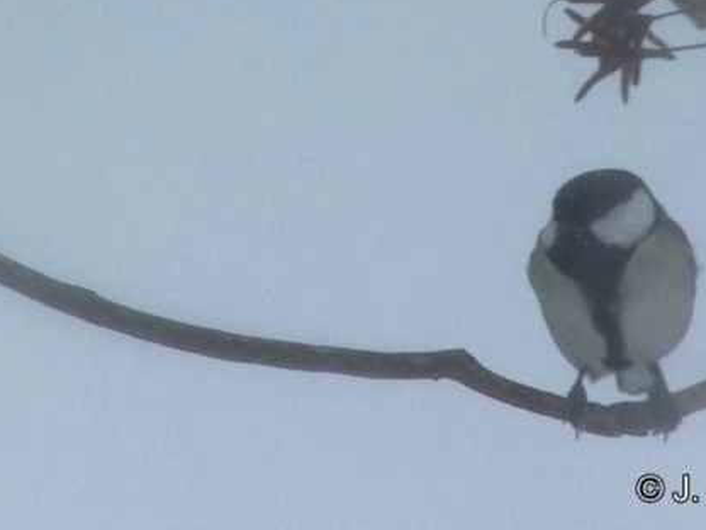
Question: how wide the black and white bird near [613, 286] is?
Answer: 6.5 centimeters.

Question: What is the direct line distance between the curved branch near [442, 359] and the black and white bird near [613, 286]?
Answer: 9.5 centimeters.

